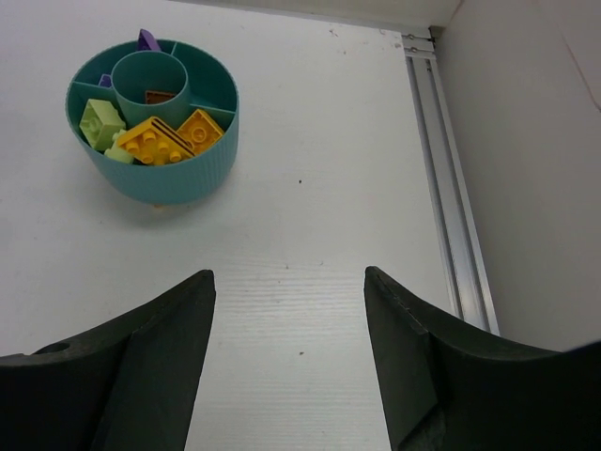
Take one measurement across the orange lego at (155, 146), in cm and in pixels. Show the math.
True size: about 3.6 cm
Endpoints: (143, 162), (171, 127)
Size in the image = sqrt((171 - 143)^2 + (162 - 127)^2) = 45 px
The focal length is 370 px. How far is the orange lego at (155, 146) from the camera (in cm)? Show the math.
Depth = focal length * true size / size in the image = 370 * 3.6 / 45 = 29.6 cm
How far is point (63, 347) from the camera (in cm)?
7.5
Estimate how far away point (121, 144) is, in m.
0.28
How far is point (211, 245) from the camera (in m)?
0.39
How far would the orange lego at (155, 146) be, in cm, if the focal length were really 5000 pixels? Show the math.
Depth = focal length * true size / size in the image = 5000 * 3.6 / 45 = 400.0 cm
